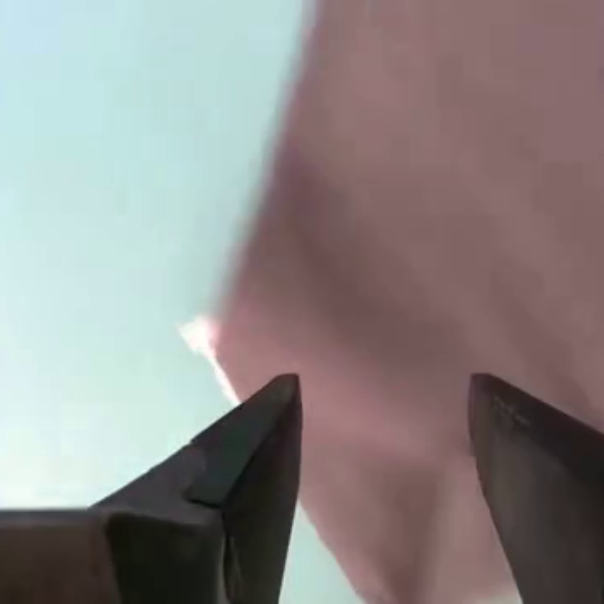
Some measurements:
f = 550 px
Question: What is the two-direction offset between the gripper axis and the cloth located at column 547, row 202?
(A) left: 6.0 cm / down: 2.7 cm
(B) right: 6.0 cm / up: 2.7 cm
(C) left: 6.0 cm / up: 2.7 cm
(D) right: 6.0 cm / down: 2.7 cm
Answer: B

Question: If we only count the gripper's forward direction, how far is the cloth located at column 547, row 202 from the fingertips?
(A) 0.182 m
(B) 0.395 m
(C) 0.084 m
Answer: C

